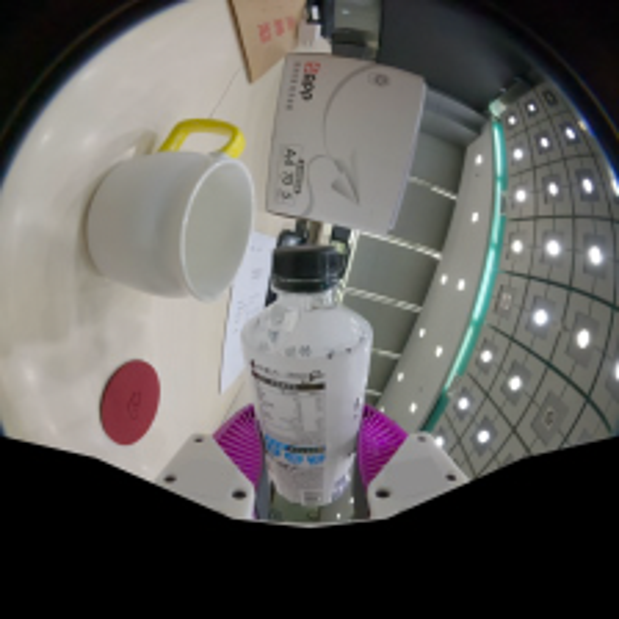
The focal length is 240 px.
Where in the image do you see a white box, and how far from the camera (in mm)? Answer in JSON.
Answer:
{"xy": [338, 145], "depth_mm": 310}

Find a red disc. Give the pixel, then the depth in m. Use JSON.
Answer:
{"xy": [134, 404], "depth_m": 0.165}

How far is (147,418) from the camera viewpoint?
187 mm

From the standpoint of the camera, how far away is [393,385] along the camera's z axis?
5.565 metres

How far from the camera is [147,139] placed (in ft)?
0.353

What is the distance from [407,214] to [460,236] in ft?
4.034

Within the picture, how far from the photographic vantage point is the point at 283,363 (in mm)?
79

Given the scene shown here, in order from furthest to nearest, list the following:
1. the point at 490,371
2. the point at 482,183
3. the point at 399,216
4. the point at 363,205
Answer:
the point at 399,216 → the point at 482,183 → the point at 490,371 → the point at 363,205

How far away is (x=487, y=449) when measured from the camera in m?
1.681

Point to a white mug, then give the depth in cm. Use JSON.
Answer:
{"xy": [161, 216], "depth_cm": 8.1}

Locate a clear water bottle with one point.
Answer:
(305,374)

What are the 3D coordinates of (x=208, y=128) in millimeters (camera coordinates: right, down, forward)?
(-69, -121, 116)

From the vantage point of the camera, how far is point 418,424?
3623 millimetres

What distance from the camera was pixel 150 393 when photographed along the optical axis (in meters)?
0.193

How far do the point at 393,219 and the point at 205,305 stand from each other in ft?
1.049

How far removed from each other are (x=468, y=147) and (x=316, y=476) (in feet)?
19.356

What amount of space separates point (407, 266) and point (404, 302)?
2.772 ft

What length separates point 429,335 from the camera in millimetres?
4404

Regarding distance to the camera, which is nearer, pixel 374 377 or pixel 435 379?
pixel 435 379

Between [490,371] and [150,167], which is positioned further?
[490,371]

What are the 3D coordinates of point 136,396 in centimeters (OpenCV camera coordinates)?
(-16.3, 8.3, 17.0)
